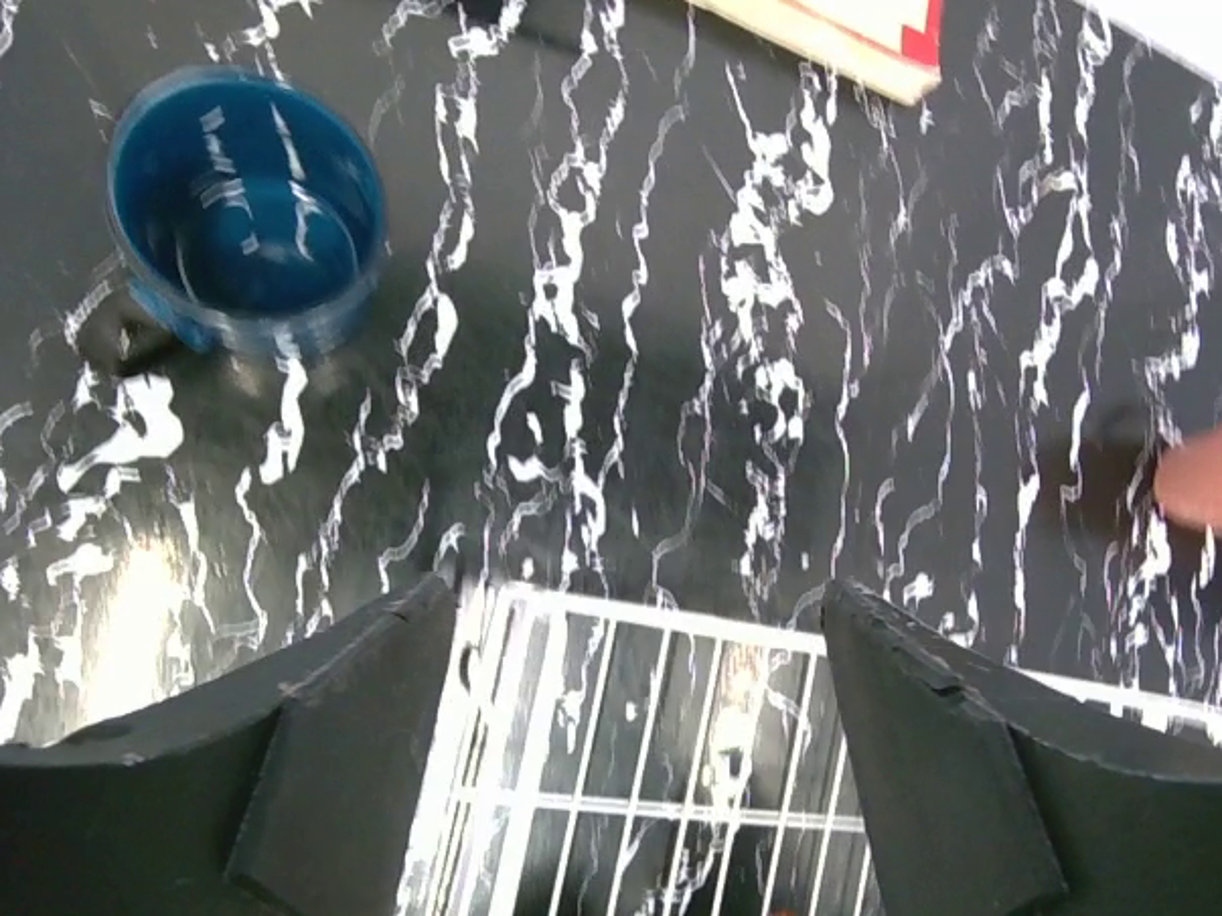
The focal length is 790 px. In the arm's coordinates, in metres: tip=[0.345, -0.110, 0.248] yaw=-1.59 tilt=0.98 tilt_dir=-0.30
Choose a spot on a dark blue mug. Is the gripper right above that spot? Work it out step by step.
Dark blue mug: pixel (246, 191)
Where the gripper would land: (454, 560)
Gap right in the image ≈ -0.092 m
Gap up in the image ≈ 0.154 m
Image right, in the arm's axes = (cos(yaw), sin(yaw)) = (cos(-1.59), sin(-1.59)) = (-0.019, -1.000)
Image up, in the arm's axes = (-sin(yaw), cos(yaw)) = (1.000, -0.019)
Move = gap right · image right + gap up · image up = -0.092 · (-0.019, -1.000) + 0.154 · (1.000, -0.019) = (0.156, 0.089) m
Target = tip + move = (0.345, -0.110) + (0.156, 0.089) = (0.501, -0.021) m
Length of the move = √(0.156² + 0.089²) = 0.180 m
Lined up (within 0.02 m)? 0.180 ≥ 0.02, so no
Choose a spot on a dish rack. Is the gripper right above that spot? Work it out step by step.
Dish rack: pixel (637, 795)
Where the gripper would land: (454, 560)
Gap right in the image ≈ 0.094 m
Gap up in the image ≈ -0.118 m
Image right, in the arm's axes = (cos(yaw), sin(yaw)) = (cos(-1.59), sin(-1.59)) = (-0.019, -1.000)
Image up, in the arm's axes = (-sin(yaw), cos(yaw)) = (1.000, -0.019)
Move = gap right · image right + gap up · image up = 0.094 · (-0.019, -1.000) + (-0.118) · (1.000, -0.019) = (-0.120, -0.092) m
Target = tip + move = (0.345, -0.110) + (-0.120, -0.092) = (0.225, -0.202) m
Length of the move = √((-0.120)² + (-0.092)²) = 0.151 m
Lined up (within 0.02 m)? 0.151 ≥ 0.02, so no
